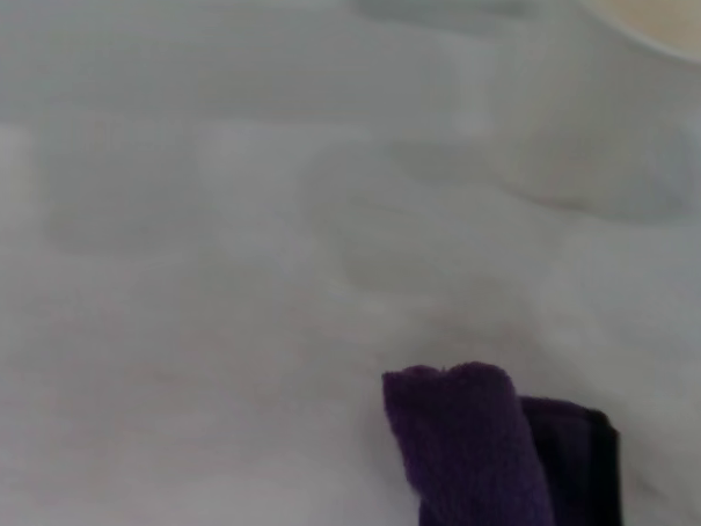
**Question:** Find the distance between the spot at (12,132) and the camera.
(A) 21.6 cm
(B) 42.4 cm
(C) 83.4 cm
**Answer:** (A) 21.6 cm

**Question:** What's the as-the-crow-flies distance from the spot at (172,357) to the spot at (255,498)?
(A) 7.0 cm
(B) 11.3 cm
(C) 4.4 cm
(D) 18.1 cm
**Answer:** (C) 4.4 cm

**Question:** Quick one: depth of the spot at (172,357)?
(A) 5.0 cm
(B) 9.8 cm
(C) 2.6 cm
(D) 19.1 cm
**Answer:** (D) 19.1 cm

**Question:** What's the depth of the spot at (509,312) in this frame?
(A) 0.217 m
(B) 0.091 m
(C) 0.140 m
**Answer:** (A) 0.217 m

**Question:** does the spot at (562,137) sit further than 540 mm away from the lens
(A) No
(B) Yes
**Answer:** (A) No

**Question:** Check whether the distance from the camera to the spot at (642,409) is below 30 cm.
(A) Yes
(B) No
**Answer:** (A) Yes

